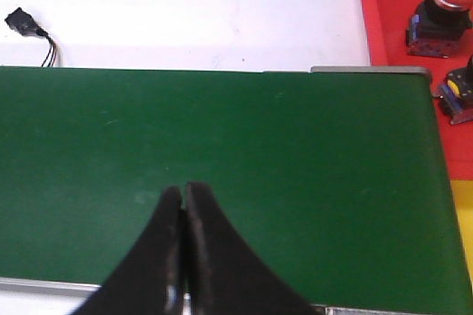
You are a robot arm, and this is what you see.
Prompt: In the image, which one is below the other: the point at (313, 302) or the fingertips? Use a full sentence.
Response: In the image, the point at (313, 302) is below the fingertips.

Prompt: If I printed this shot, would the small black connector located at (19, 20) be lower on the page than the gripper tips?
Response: No.

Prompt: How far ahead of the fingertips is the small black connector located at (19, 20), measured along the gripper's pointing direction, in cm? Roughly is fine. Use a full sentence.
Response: The along-axis distance from the fingertips to the small black connector located at (19, 20) works out to 33 cm.

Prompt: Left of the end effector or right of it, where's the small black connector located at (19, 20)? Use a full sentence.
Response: Relative to the end effector, the small black connector located at (19, 20) falls on the left.

